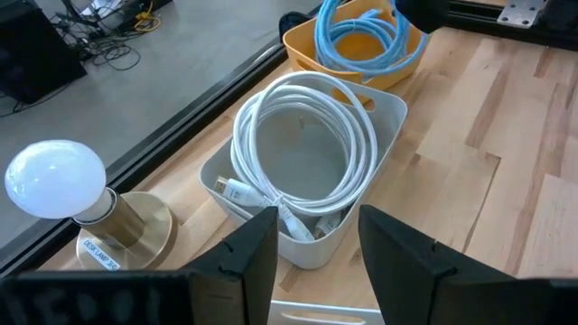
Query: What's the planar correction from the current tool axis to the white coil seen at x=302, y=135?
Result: Right by 0.2 inches, down by 1.7 inches
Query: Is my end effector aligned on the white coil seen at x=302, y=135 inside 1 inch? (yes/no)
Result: No
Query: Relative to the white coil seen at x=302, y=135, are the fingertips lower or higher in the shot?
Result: Lower
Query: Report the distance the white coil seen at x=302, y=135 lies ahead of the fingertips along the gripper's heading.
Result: 11.3 inches
